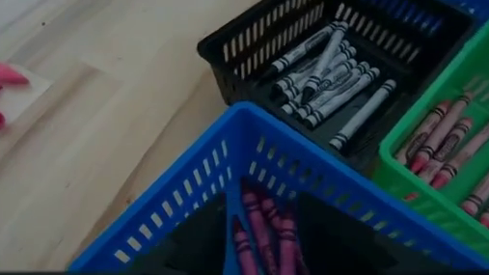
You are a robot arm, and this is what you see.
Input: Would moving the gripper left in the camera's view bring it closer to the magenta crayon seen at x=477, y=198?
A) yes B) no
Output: B) no
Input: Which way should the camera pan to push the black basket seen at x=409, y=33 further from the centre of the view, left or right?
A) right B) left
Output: B) left
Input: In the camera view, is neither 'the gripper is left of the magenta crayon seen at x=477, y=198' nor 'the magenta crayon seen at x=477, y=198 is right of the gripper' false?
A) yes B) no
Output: A) yes
